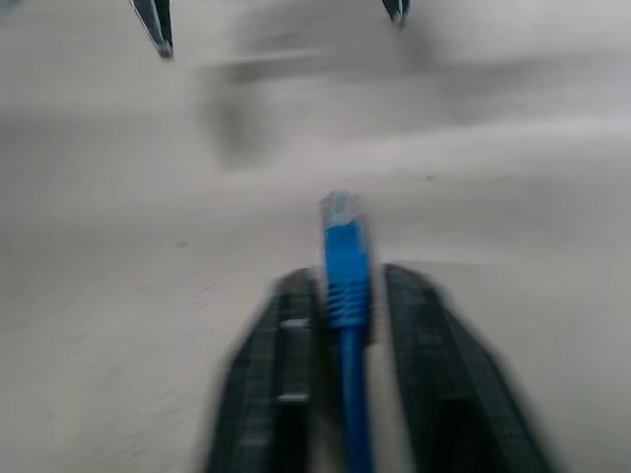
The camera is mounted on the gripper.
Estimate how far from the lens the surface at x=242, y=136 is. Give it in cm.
13.4

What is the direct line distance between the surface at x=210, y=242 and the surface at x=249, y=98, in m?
0.063

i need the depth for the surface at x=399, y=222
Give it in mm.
113

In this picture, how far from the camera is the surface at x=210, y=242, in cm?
11.1

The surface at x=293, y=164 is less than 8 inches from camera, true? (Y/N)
Y

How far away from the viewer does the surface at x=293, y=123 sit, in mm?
136

